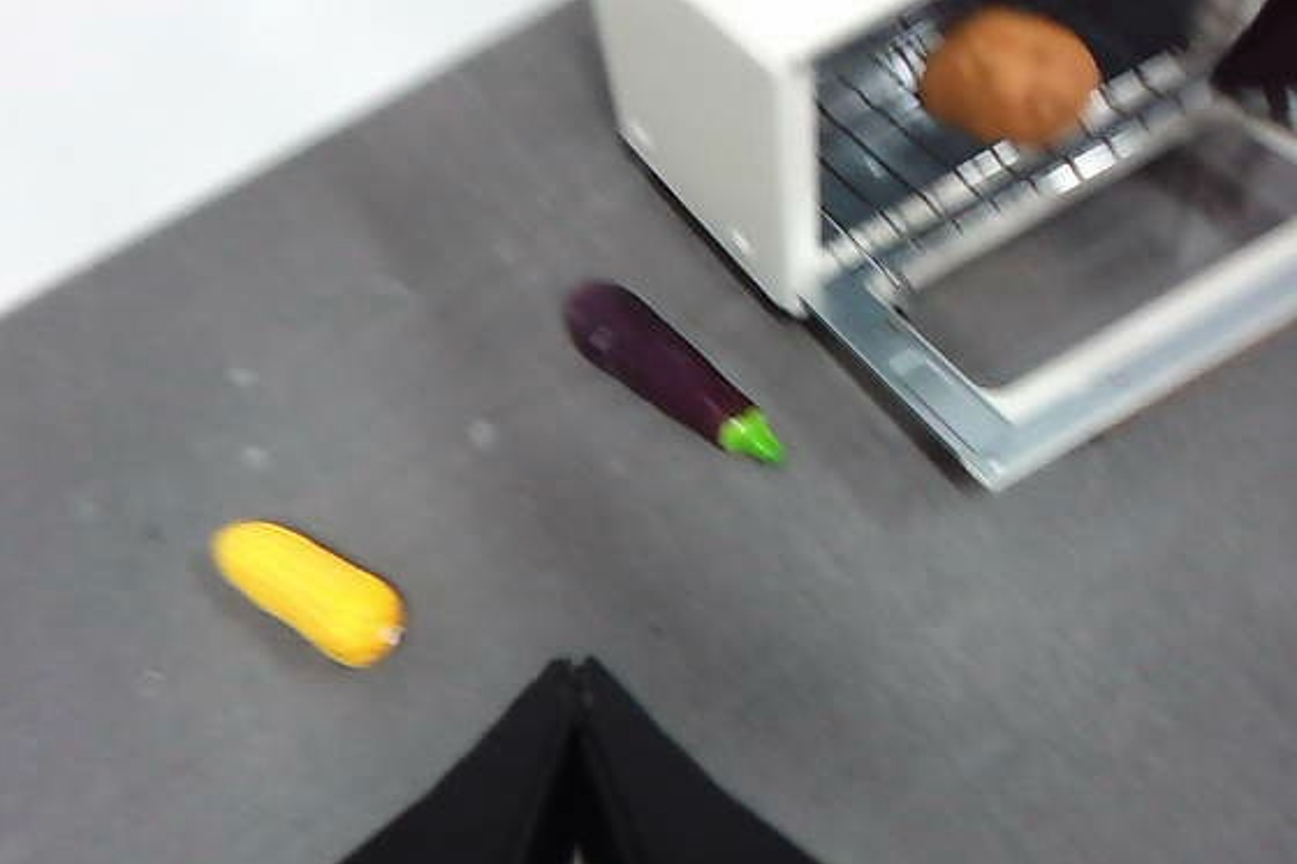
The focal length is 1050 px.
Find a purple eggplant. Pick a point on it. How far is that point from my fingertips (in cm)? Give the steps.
Where the fingertips would meet: at (581, 734), depth ≈ 12.3 cm
Purple eggplant: at (670, 364), depth ≈ 58.4 cm
Forward = object depth - fingertip depth = 58.4 - 12.3 = 46.1 cm
Right of the fingertips ≈ 5.3 cm
Down from the fingertips ≈ -9.5 cm
Distance = √(forward² + right² + down²) = √(46.1² + 5.3² + (-9.5)²) = 47.4 cm
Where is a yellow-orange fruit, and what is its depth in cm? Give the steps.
Position in the image: (304, 594)
Opposite edges: (283, 622), (333, 552)
Size in the image = √((333 - 283)² + (622 - 552)²) = 86 px
Real size ≈ 4.5 cm
Depth = focal length × real size / size in the image = 1050 × 4.5 / 86 = 54.9 cm
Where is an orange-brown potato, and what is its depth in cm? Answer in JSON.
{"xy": [1010, 77], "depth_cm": 52.6}
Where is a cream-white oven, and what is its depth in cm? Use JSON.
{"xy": [707, 63], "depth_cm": 50.7}
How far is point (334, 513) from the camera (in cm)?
62.8
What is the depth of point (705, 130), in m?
0.558
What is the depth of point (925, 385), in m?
0.528
